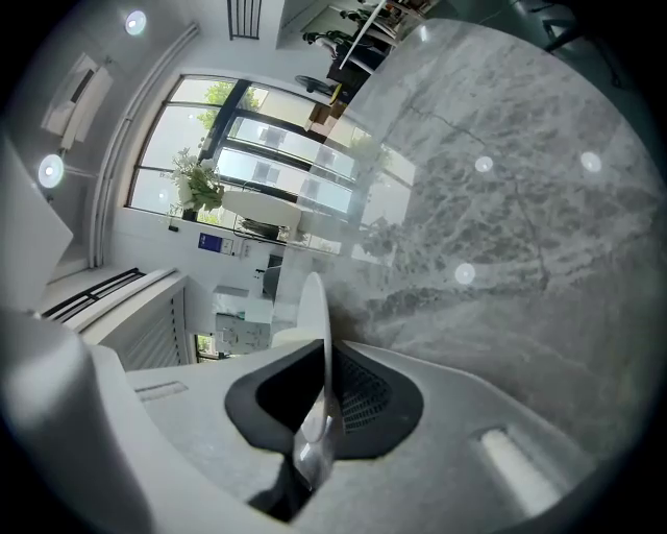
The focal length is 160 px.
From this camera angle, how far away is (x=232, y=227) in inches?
117.02

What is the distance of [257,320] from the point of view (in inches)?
111.69

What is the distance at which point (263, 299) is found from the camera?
277.2 centimetres

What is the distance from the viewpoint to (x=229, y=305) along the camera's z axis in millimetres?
2769

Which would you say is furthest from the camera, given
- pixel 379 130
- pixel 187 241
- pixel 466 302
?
pixel 187 241

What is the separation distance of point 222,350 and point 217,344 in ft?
0.745

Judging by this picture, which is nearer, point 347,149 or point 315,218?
point 347,149

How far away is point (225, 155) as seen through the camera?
2.574 m

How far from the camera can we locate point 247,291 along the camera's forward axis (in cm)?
309.3

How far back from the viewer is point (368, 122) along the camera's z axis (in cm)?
15.5

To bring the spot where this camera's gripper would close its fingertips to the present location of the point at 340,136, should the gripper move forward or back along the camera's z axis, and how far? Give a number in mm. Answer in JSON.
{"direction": "forward", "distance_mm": 151}

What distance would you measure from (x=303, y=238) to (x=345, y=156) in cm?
18.5

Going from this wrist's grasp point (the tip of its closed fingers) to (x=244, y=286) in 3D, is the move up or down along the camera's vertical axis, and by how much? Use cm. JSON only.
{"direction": "down", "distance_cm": 38.9}

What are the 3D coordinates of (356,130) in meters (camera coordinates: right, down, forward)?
(0.038, -0.193, 0.184)

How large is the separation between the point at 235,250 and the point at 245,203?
298.5 cm

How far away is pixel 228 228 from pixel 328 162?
134.67 inches

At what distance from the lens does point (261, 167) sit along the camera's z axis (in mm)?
2902

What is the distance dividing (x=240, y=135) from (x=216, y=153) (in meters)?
0.654

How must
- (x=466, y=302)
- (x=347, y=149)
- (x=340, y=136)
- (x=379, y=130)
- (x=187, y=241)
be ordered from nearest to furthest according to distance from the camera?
1. (x=466, y=302)
2. (x=379, y=130)
3. (x=347, y=149)
4. (x=340, y=136)
5. (x=187, y=241)

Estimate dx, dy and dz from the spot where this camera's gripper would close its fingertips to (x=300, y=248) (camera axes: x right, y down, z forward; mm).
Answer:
(-59, -89, 236)

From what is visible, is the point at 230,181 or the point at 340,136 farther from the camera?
the point at 230,181

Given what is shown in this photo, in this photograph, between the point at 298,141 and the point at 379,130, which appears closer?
the point at 379,130

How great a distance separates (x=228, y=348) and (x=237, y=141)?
4.575m

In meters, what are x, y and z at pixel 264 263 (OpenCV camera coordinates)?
(-1.352, -0.039, 3.083)

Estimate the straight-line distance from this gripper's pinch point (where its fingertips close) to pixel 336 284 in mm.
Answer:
62

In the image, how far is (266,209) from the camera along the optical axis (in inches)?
15.36

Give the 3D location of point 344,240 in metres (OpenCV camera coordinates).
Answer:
(0.014, -0.025, 0.158)
